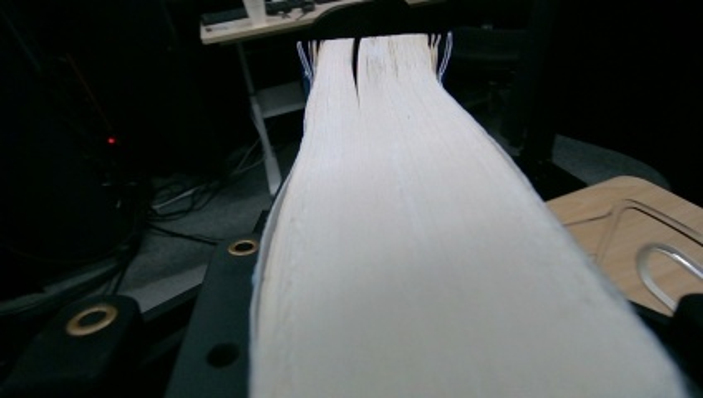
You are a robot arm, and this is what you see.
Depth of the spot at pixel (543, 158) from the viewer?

146 cm.

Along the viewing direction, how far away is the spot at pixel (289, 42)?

177 cm.

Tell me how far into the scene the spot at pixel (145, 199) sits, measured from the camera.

166 cm.

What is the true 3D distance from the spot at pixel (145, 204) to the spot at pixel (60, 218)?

40 cm.

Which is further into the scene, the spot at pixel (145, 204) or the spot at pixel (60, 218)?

The spot at pixel (145, 204).

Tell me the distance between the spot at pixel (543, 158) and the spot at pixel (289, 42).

128 cm.

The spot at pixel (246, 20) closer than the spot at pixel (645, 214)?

No.

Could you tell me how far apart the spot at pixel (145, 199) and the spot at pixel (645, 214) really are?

180 cm.

